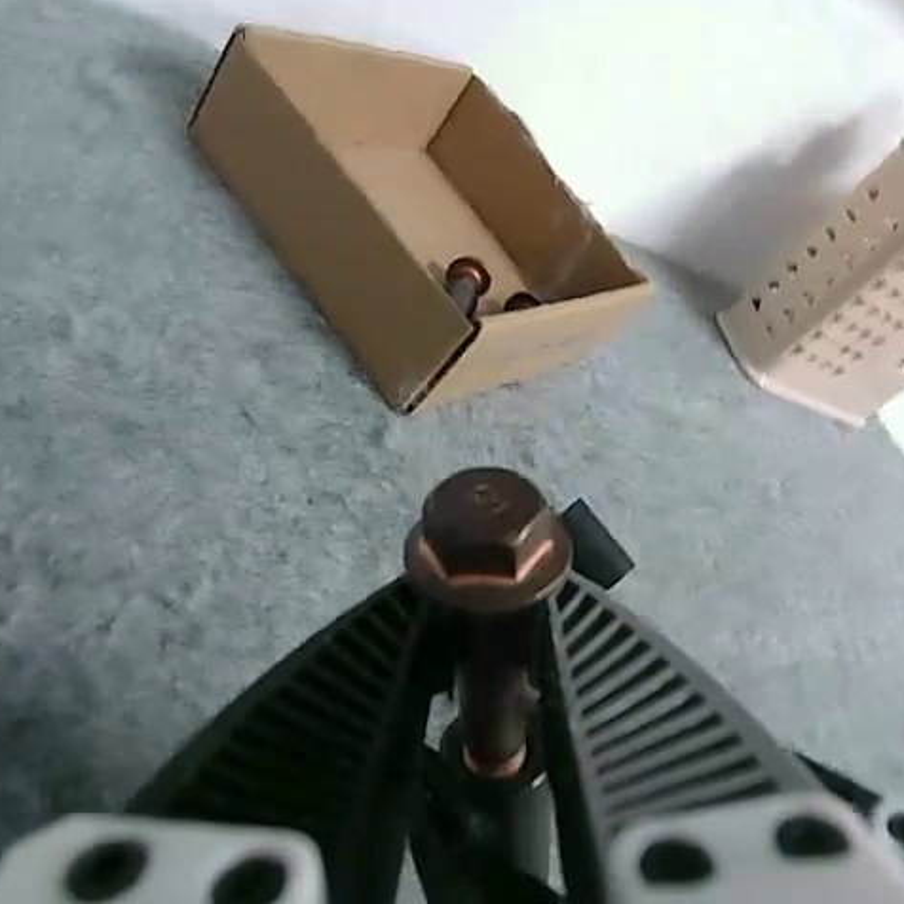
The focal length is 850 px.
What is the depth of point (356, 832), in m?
0.083
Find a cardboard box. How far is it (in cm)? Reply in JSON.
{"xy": [380, 168], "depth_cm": 43.1}
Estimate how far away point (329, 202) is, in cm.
31.9
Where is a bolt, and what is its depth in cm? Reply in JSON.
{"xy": [466, 282], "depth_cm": 38.1}
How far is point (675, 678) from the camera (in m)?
0.097
